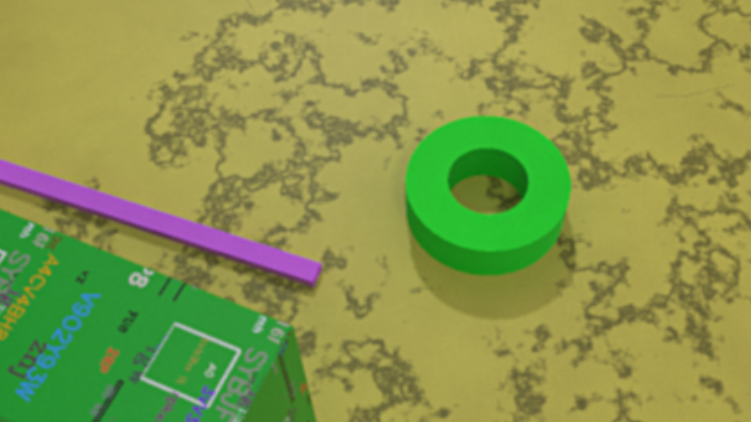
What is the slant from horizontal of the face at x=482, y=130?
around 0 degrees
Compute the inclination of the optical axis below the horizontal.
around 56 degrees
